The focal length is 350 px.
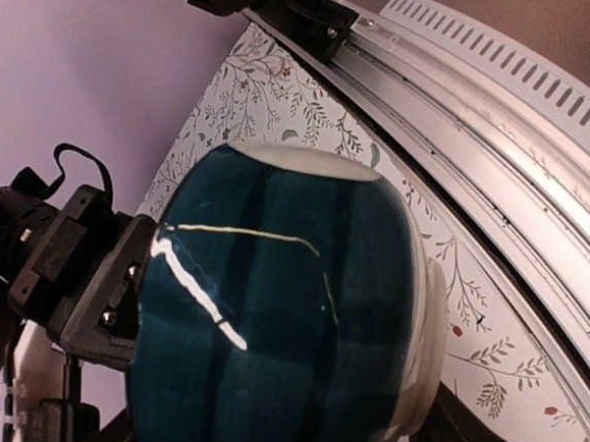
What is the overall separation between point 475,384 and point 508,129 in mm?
176

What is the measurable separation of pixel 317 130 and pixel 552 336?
0.278 meters

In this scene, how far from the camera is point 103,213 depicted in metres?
0.137

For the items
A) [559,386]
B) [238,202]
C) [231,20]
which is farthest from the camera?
[231,20]

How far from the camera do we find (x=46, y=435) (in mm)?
107

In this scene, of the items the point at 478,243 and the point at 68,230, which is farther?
the point at 478,243

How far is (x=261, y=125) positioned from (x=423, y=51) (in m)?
0.219

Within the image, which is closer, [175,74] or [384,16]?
[384,16]

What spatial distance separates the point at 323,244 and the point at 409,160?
0.744ft

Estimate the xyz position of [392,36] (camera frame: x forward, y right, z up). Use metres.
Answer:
(0.290, 0.094, 0.176)

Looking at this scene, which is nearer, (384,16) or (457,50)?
(457,50)

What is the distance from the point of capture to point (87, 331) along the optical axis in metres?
0.109

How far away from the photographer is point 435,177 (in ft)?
0.803

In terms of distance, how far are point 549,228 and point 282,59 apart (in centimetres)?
36.2

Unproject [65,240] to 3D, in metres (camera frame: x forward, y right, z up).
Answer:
(0.118, -0.092, -0.008)

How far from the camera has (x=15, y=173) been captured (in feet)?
1.781

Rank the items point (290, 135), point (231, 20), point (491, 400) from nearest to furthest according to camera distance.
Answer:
point (491, 400), point (290, 135), point (231, 20)

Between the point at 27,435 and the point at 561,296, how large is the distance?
11.51 inches

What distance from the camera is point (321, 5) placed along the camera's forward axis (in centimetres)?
35.2

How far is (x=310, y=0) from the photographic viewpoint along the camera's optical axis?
0.351 meters

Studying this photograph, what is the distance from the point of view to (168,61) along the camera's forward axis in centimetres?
53.5

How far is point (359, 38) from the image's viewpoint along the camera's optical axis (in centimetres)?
32.2

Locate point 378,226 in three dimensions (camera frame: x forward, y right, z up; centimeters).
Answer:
(6.9, 1.7, -0.1)
